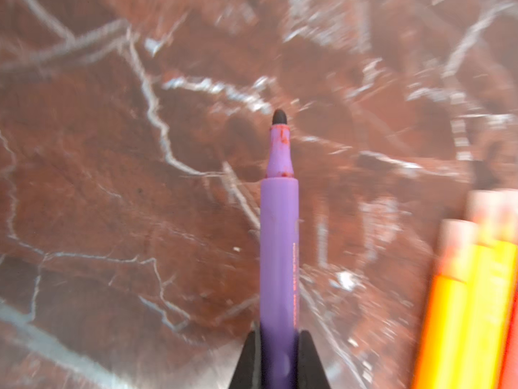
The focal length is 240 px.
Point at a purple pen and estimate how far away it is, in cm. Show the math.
Position in the image: (281, 184)
Endpoints: (260, 267), (297, 267)
Apparent size = 297 - 260 = 37 px
True size: about 1.4 cm
Depth = focal length * true size / apparent size = 240 * 1.4 / 37 = 9.1 cm
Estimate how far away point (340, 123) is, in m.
0.15
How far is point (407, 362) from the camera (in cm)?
14.5
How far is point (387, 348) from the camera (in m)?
0.14
